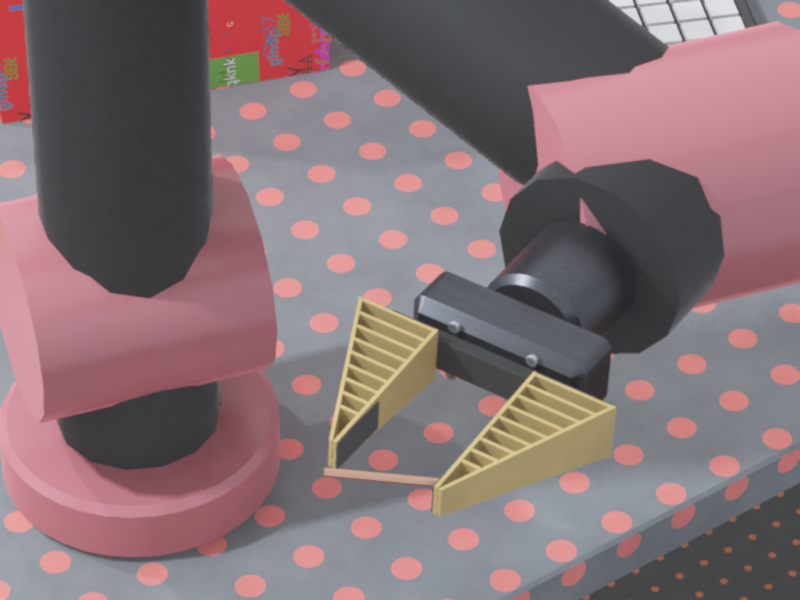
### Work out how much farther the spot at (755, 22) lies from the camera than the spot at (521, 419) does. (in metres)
0.72m.

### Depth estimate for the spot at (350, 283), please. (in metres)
1.84m.

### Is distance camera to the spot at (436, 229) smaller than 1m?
No.

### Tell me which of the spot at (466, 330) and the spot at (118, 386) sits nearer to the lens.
The spot at (466, 330).

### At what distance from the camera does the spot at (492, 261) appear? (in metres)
1.85m.

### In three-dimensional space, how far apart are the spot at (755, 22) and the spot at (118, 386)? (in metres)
0.53m.

